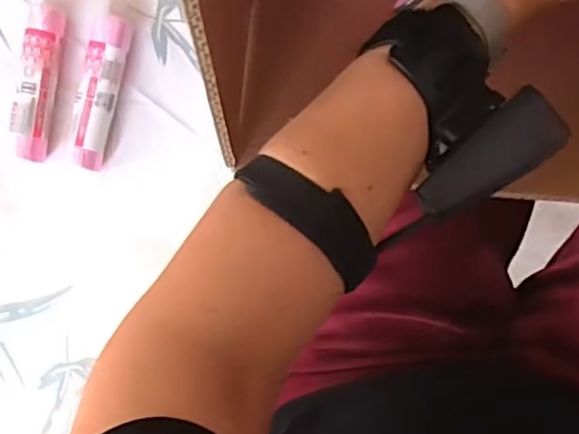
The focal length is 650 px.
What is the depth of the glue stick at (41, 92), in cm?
51.0
